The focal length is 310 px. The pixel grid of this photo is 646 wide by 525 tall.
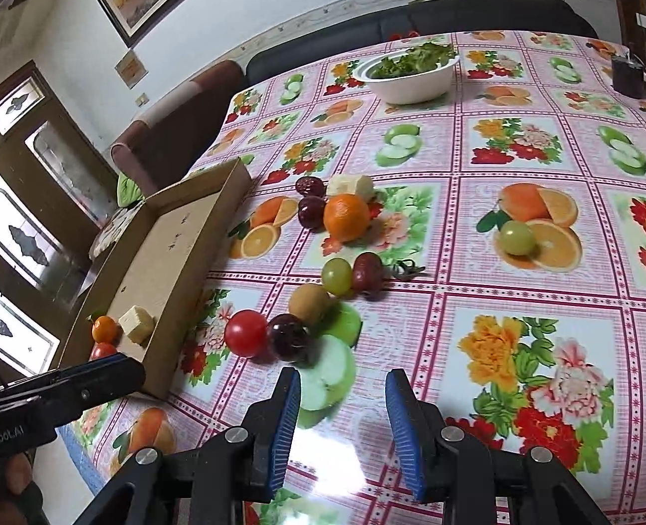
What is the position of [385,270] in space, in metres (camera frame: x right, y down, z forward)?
(0.043, 0.005, 0.207)

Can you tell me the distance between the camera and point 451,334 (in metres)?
0.156

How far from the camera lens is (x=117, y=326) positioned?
0.302 metres

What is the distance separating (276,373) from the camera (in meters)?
0.188

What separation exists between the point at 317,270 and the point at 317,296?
46 mm

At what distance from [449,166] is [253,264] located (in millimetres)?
198

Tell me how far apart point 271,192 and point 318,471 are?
291mm

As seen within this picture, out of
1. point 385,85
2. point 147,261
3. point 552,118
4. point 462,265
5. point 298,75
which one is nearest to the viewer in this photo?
point 462,265

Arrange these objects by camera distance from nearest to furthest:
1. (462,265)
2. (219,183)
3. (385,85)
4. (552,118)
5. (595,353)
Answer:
(595,353) → (462,265) → (552,118) → (385,85) → (219,183)

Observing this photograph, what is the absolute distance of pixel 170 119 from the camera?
1294mm

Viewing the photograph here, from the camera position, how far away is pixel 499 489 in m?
0.053

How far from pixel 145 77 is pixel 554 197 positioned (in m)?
2.762

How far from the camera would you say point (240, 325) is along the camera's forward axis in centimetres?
19.0

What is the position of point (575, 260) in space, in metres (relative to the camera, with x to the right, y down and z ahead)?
(0.159, -0.007, 0.147)

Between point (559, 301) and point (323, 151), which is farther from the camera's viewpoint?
point (323, 151)

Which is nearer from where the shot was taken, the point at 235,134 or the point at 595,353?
the point at 595,353

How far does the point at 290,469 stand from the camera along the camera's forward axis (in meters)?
0.138

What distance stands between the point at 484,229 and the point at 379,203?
0.305ft

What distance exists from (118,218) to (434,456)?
2824 mm

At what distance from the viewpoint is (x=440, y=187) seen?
24.0cm

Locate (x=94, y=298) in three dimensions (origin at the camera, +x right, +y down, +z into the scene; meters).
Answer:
(-0.312, 0.038, 0.332)

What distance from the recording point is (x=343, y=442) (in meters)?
0.139

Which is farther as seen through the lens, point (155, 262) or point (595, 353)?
point (155, 262)
